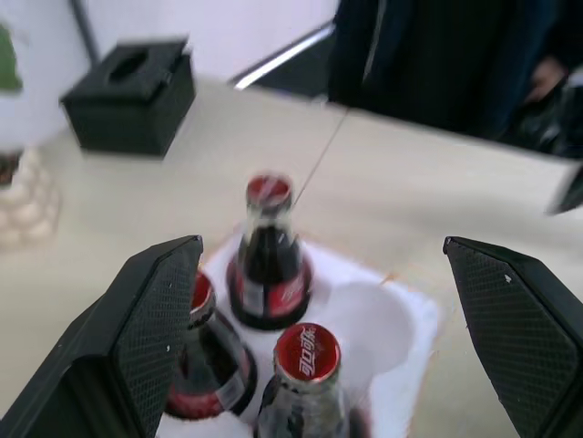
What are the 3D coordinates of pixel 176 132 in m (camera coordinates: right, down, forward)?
(-0.179, -0.139, 0.569)

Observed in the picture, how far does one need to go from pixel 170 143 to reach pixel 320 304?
38.7 cm

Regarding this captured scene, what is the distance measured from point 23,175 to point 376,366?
1.287ft

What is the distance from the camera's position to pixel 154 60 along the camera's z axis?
0.523 m

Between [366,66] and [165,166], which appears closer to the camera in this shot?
[165,166]

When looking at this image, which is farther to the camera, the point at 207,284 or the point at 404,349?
the point at 404,349

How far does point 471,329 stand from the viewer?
88 millimetres

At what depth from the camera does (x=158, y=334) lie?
0.233 ft

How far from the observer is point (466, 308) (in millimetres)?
91

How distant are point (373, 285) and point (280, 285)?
0.071 metres

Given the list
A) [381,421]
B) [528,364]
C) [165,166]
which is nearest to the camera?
[528,364]

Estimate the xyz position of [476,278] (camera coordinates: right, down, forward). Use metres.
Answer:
(0.046, 0.014, 0.087)

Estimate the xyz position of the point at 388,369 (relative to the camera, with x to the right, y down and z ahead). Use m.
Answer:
(0.062, 0.094, 0.225)

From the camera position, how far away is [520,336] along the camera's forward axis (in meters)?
0.070

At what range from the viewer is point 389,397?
211 mm

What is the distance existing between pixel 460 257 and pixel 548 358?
3.5 centimetres

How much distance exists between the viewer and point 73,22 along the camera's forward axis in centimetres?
79.3

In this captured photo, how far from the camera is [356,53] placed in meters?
0.742

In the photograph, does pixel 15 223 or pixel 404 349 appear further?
pixel 15 223

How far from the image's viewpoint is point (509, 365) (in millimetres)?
74

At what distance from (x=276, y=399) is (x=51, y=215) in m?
0.377

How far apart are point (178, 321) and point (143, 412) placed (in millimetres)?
21

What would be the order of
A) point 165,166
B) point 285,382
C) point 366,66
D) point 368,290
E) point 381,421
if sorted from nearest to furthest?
point 285,382 → point 381,421 → point 368,290 → point 165,166 → point 366,66
